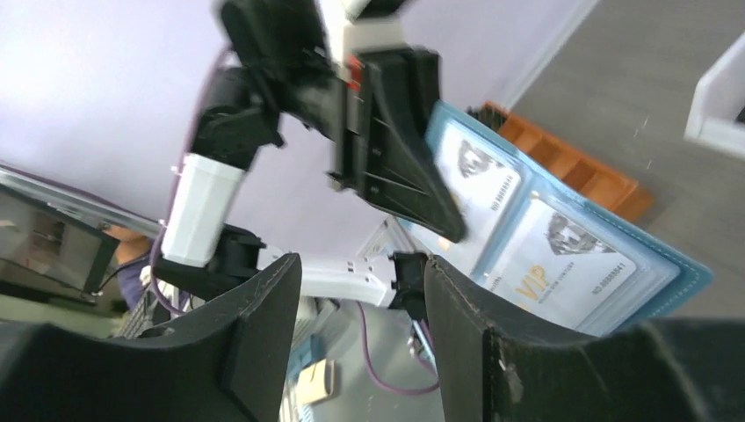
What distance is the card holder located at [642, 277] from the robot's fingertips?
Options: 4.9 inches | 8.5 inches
4.9 inches
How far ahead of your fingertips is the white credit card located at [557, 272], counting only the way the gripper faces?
0.9 inches.
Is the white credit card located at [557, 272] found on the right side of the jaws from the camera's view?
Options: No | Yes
Yes
